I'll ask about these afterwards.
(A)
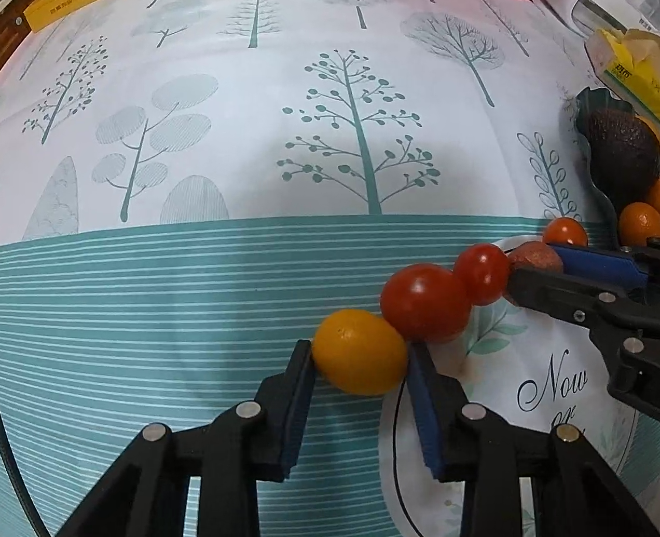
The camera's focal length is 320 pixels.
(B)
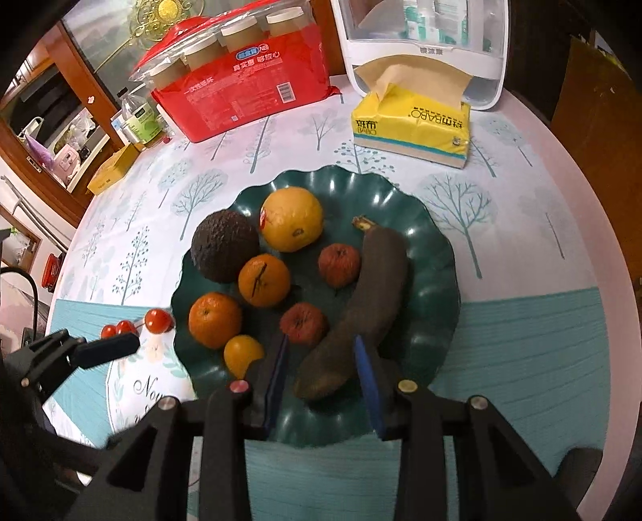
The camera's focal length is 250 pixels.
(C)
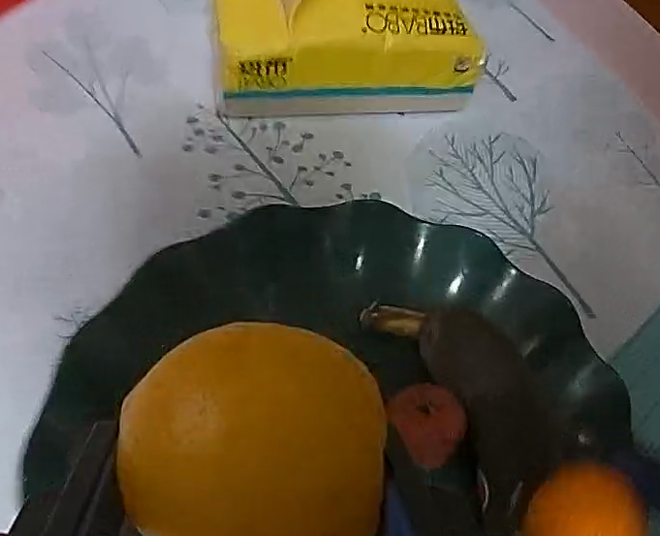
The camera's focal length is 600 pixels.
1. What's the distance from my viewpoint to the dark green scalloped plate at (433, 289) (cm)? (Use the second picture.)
15.5 centimeters
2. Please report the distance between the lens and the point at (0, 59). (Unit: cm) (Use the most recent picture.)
28.2 centimeters
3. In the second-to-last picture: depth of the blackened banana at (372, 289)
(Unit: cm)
15.4 centimeters
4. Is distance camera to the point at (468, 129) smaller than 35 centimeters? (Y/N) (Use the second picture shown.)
Y
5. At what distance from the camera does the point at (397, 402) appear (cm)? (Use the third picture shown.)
20.3 centimeters
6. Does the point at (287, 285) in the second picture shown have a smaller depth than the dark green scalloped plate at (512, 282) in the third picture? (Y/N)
Y
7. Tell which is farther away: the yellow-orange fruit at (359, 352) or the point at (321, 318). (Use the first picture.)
the point at (321, 318)
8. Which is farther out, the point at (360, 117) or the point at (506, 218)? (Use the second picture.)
the point at (360, 117)
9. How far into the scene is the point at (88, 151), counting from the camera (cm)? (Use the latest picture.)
26.3 centimeters
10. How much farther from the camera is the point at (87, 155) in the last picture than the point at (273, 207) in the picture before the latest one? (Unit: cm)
8.3 centimeters
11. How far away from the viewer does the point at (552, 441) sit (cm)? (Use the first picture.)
5.6 centimeters
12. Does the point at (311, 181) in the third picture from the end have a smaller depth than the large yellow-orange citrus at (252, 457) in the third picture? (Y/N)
N
